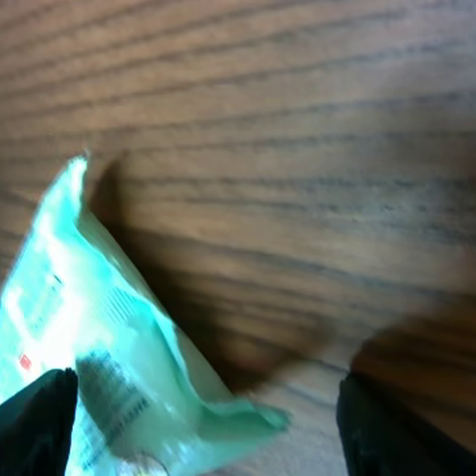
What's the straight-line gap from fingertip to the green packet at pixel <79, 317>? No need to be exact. 3 centimetres
